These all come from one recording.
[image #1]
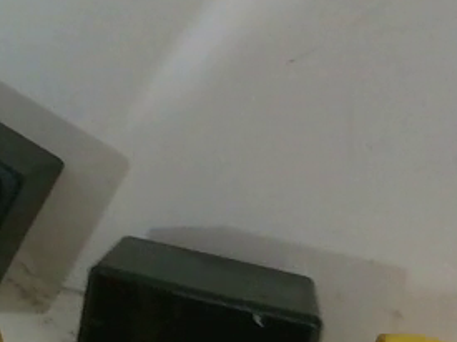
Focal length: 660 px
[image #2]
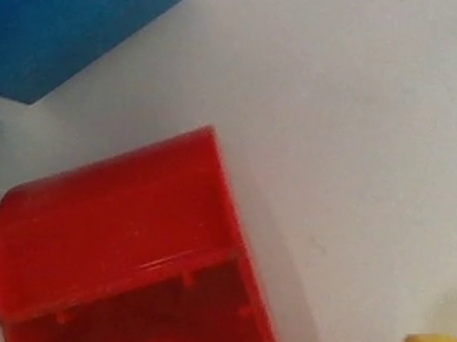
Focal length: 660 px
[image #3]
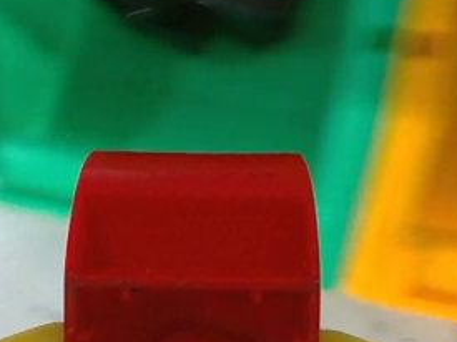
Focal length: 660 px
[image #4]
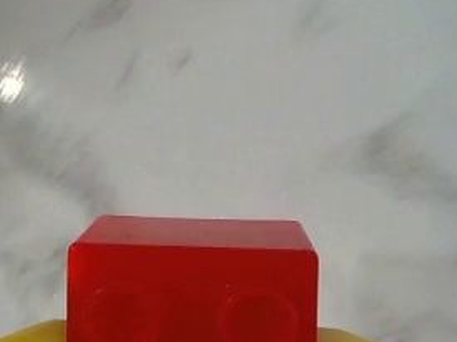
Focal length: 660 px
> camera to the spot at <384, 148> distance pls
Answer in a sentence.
Measured from the camera, the spot at <384, 148> is 17.4 cm away.
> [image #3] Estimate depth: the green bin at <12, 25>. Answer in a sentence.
In camera coordinates, the green bin at <12, 25> has a depth of 19.1 cm.
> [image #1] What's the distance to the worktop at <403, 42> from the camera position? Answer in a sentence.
Looking through the camera, the worktop at <403, 42> is about 10.4 cm away.
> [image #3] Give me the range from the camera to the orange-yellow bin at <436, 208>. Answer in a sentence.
From where the picture was taken, the orange-yellow bin at <436, 208> is about 20.9 cm away.
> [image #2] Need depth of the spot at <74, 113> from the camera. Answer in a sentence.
Along the camera's viewing axis, the spot at <74, 113> is 10.2 cm out.
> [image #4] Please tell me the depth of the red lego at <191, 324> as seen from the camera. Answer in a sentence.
The range from the camera to the red lego at <191, 324> is 7.8 cm.
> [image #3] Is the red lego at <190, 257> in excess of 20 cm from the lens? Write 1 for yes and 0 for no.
0
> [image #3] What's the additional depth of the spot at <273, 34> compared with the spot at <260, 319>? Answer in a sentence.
The front-to-back separation from the spot at <260, 319> back to the spot at <273, 34> is 13.0 cm.
